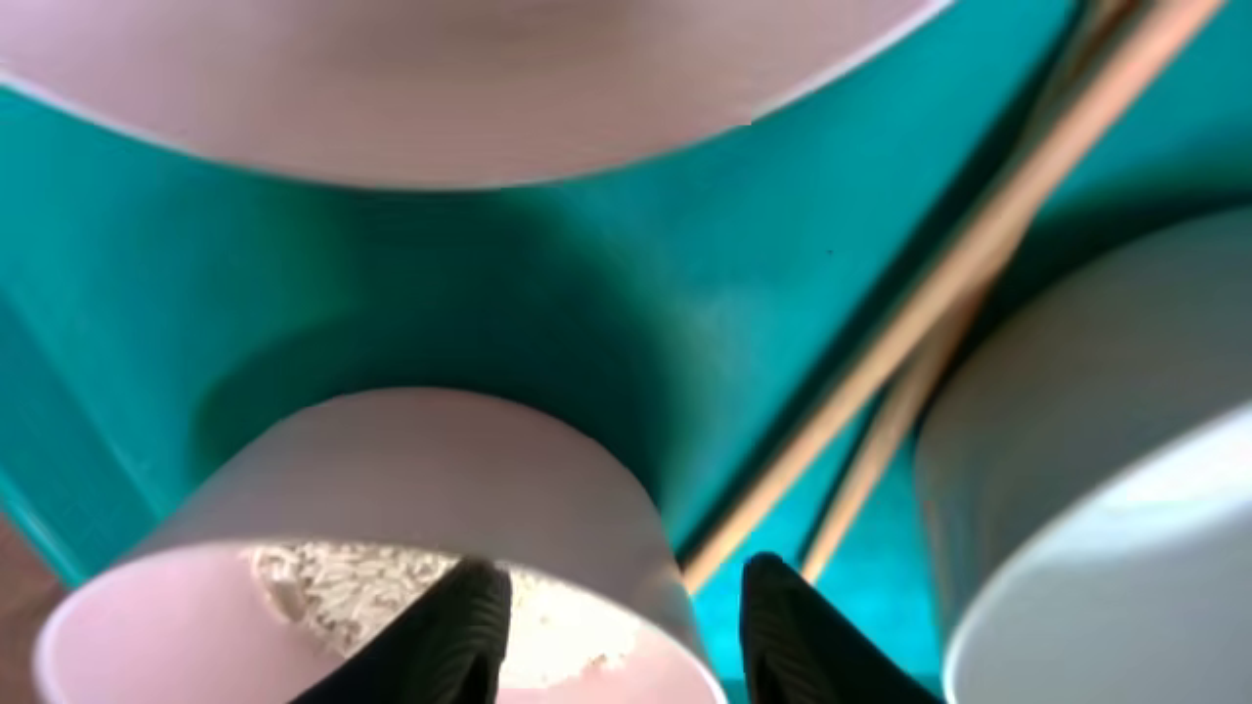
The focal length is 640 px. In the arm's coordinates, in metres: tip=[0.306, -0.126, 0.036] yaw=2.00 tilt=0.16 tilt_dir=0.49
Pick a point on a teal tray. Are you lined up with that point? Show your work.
Teal tray: pixel (640, 296)
Going straight down, the gripper lands at: (621, 559)
Offset right in the picture ~ 0.003 m
Offset up in the picture ~ 0.026 m
Picture right, in the arm's axes = (cos(yaw), sin(yaw)) = (cos(2.00), sin(2.00)) = (-0.416, 0.909)
Picture up, in the arm's axes = (-sin(yaw), cos(yaw)) = (-0.909, -0.416)
Move = offset right * picture right + offset up * picture up = 0.003 * (-0.416, 0.909) + 0.026 * (-0.909, -0.416) = (-0.025, -0.008) m
Target = tip + move = (0.306, -0.126) + (-0.025, -0.008) = (0.281, -0.134) m
Length of the move = sqrt((-0.025)**2 + (-0.008)**2) = 0.026 m
Lined up (within 0.02 m)? 0.026 >= 0.02, so no
